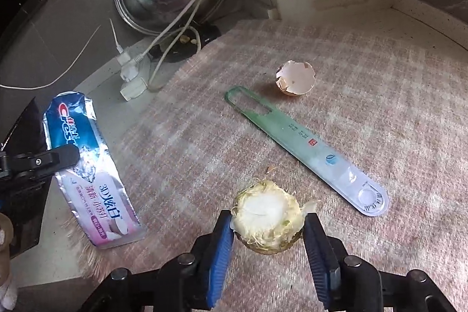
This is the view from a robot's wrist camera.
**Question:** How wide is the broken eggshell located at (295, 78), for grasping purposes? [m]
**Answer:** It measures about 0.043m.

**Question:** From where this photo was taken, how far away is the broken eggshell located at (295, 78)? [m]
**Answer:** 0.238m, roughly.

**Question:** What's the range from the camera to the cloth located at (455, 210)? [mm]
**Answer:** It's roughly 129mm from the lens.

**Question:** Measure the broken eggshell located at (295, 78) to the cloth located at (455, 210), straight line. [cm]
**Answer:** About 20.5cm.

